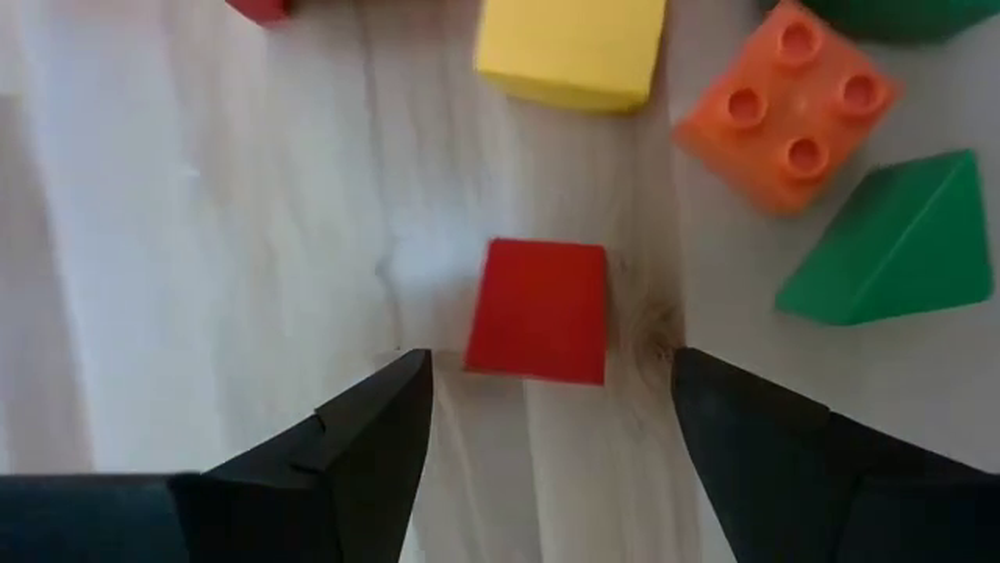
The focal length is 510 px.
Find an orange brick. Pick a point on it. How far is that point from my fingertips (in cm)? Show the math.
Where the fingertips would meet: at (551, 374), depth ≈ 11.0 cm
Orange brick: at (775, 125), depth ≈ 10.5 cm
Forward = object depth - fingertip depth = 10.5 - 11.0 = -0.5 cm
Right of the fingertips ≈ 4.7 cm
Down from the fingertips ≈ -5.3 cm
Straight-line distance = √(forward² + right² + down²) = √((-0.5)² + 4.7² + (-5.3)²) = 7.1 cm
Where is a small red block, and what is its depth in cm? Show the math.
Position in the image: (539, 335)
Opposite edges: (476, 306), (606, 316)
Size in the image = √((606 - 476)² + (316 - 306)²) = 130 px
Real size ≈ 2.9 cm
Distance = focal length · real size / size in the image = 510 · 2.9 / 130 = 11.4 cm
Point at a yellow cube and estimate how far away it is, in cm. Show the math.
Position in the image: (567, 49)
Opposite edges: (477, 55), (657, 55)
Size in the image = 657 - 477 = 180 px
Real size ≈ 3.8 cm
Distance = focal length · real size / size in the image = 510 · 3.8 / 180 = 10.8 cm
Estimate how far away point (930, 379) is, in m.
0.126
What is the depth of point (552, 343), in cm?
11.0
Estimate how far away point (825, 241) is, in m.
0.122
